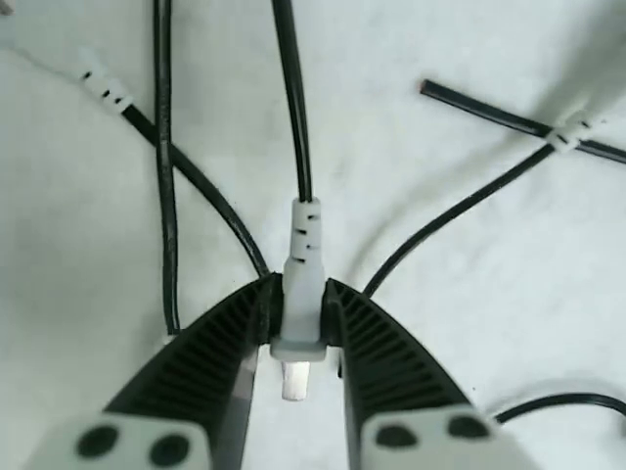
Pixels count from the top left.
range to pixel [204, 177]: 15 centimeters
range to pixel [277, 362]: 19 centimeters
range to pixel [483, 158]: 15 centimeters
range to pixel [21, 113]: 15 centimeters
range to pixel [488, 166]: 15 centimeters
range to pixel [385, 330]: 11 centimeters
